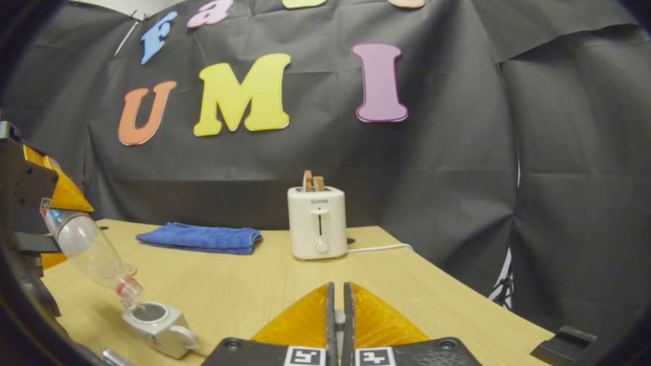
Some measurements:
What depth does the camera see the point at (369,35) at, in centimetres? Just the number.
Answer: 70.2
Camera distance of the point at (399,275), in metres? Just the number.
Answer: 0.419
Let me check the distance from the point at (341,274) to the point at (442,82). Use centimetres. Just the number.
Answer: 71.2
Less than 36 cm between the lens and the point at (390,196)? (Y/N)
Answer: N
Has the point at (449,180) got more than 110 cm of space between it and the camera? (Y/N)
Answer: N
